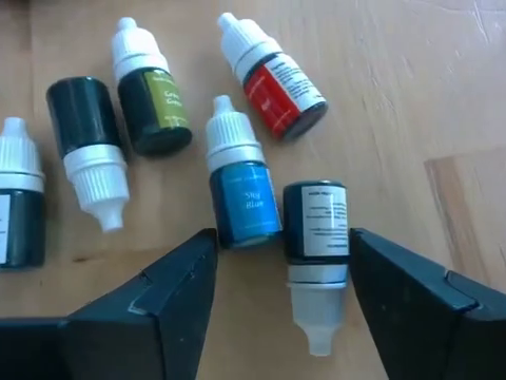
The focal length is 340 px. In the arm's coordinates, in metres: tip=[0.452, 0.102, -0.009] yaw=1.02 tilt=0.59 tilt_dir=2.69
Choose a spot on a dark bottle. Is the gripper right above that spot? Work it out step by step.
Dark bottle: pixel (317, 238)
Going straight down, the gripper lands at: (291, 248)
Offset right in the picture ≈ 0.007 m
Offset up in the picture ≈ 0.002 m
Picture right, in the arm's axes = (cos(yaw), sin(yaw)) = (cos(1.02), sin(1.02)) = (0.523, 0.852)
Picture up, in the arm's axes = (-sin(yaw), cos(yaw)) = (-0.852, 0.523)
Move = offset right × picture right + offset up × picture up = 0.007 × (0.523, 0.852) + 0.002 × (-0.852, 0.523) = (0.002, 0.007) m
New position = tip + move = (0.452, 0.102) + (0.002, 0.007) = (0.454, 0.109) m
Length of the move = √(0.002² + 0.007²) = 0.007 m
Lined up (within 0.02 m)? 0.007 < 0.02, so yes
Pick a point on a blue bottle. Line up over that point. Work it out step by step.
Blue bottle: pixel (241, 195)
Going straight down, the gripper lands at: (291, 248)
Offset right in the picture ≈ -0.014 m
Offset up in the picture ≈ 0.014 m
Picture right, in the arm's axes = (cos(yaw), sin(yaw)) = (cos(1.02), sin(1.02)) = (0.523, 0.852)
Picture up, in the arm's axes = (-sin(yaw), cos(yaw)) = (-0.852, 0.523)
Move = offset right × picture right + offset up × picture up = -0.014 × (0.523, 0.852) + 0.014 × (-0.852, 0.523) = (-0.019, -0.005) m
New position = tip + move = (0.452, 0.102) + (-0.019, -0.005) = (0.433, 0.097) m
Length of the move = √((-0.019)² + (-0.005)²) = 0.01965 m
Lined up before the move (within 0.02 m)? 0.01965 < 0.02, so yes
